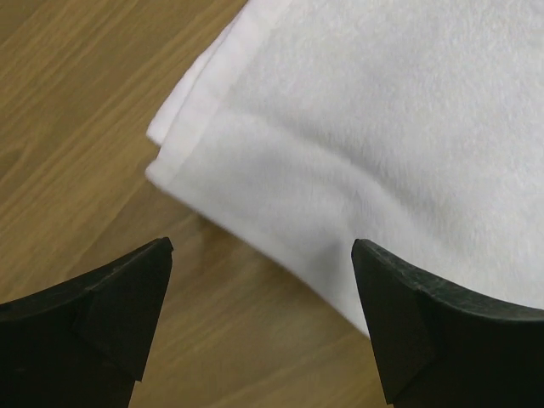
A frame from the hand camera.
(1) Depth to pixel [354, 195], please. Answer in centimetres. Tell me briefly.
Solution: The depth is 16.6 cm.
(2) How much distance separates the camera from pixel [375, 366]? Answer in centimetres. Tell me briefly.
Solution: Maybe 18.9 cm.
(3) What's the z-distance of pixel [181, 15] from the camera? Answer in centimetres. Tell me briefly.
Solution: Pixel [181, 15] sits about 16.6 cm away.
(4) Estimate, in the real 3D scene, the distance from pixel [487, 73] to pixel [137, 224]. Answer in centimetres. Tell me briefly.
Solution: roughly 19.2 cm
(5) Could you estimate how far pixel [58, 221] is from the camera? Answer in centimetres. Tell me briefly.
Solution: 19.1 cm or so.
(6) Pixel [137, 224] and pixel [487, 73]: which of them is farther from the lens? Tell me briefly.
Solution: Pixel [137, 224] is deeper.
